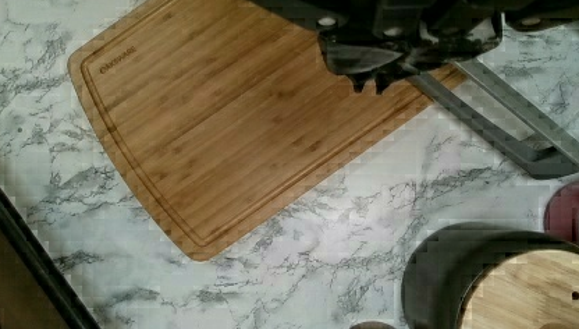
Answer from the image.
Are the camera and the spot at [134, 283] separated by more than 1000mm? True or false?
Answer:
False.
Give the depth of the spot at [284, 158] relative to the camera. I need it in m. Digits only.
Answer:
0.492
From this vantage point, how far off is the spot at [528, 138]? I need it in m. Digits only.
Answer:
0.493
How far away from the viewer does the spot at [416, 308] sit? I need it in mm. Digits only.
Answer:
426
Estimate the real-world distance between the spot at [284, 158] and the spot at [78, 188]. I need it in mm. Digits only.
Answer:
253
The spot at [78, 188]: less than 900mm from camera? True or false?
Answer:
True.
